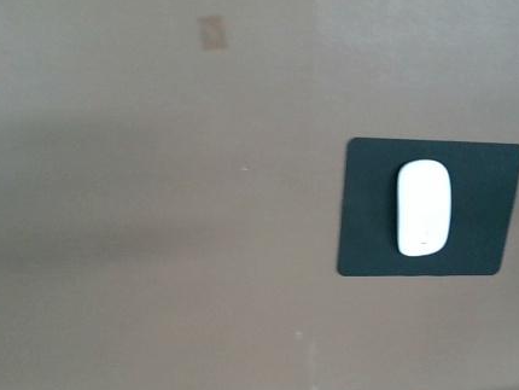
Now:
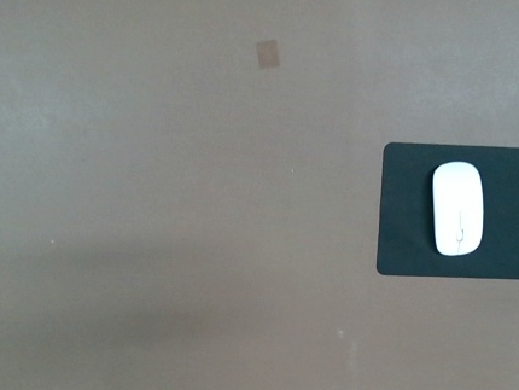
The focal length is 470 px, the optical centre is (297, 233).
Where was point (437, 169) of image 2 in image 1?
[403, 167]
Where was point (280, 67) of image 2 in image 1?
[228, 49]
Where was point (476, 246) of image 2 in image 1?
[440, 247]
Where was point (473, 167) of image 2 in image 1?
[442, 165]
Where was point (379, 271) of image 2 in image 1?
[340, 272]
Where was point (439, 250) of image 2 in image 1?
[402, 251]
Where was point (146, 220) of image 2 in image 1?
[78, 227]
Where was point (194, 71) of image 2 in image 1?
[123, 53]
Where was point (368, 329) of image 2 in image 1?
[327, 329]
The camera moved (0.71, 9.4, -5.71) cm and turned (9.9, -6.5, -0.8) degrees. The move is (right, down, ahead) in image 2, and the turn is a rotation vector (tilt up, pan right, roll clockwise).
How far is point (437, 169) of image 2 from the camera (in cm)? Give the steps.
In image 1: (403, 167)
Lens distortion: small
Corrected for the turn = (403, 167) rotated by (-9.9, 6.5, 0.8) degrees = (460, 250)
Disparity in y = 250 - 169 = 81 px
Pixels from centre = 250 - 233 = 17 px
Depth = (focal length * move down - pixels from centre * move ahead) / disparity = (470 * 9.4 - 17 * (-5.71)) / 81 = (4418 - (-97.07)) / 81 = 4515.07 / 81 = 55.7 cm
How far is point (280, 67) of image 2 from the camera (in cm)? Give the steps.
In image 1: (228, 49)
Lens distortion: small
Corrected for the turn = (228, 49) rotated by (-9.9, 6.5, 0.8) degrees = (286, 138)
Disparity in y = 138 - 67 = 71 px
Pixels from centre = 138 - 233 = -95 px
Depth = (focal length * move down - pixels from centre * move ahead) / disparity = (470 * 9.4 - (-95) * (-5.71)) / 71 = (4418 - 542.45) / 71 = 3875.55 / 71 = 54.6 cm
